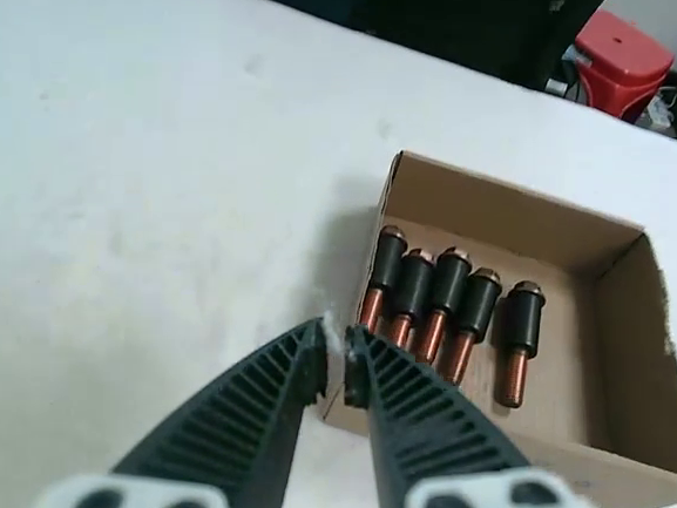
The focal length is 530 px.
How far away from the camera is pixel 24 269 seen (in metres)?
0.26

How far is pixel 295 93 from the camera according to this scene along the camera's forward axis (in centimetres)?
38.0

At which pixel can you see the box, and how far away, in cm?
(631, 320), 27.6 cm

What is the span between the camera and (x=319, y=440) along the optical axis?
9.28 inches

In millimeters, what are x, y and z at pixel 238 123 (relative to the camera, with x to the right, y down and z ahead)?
(-65, -85, 349)

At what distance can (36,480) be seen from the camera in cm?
20.6

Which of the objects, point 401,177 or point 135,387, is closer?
point 135,387

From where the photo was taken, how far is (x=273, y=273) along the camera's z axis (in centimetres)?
28.2

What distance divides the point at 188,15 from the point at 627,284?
0.36 m

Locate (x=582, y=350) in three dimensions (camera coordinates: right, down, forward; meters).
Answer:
(0.135, 0.053, 0.289)

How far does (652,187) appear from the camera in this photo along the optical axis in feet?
1.32

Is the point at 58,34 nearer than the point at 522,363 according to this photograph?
No

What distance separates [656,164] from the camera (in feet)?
1.38

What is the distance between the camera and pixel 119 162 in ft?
1.02

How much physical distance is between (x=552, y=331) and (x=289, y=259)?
152 millimetres

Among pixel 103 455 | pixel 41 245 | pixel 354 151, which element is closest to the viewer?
pixel 103 455

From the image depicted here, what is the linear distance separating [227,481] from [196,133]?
0.934 ft

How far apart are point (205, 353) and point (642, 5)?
1.81 m
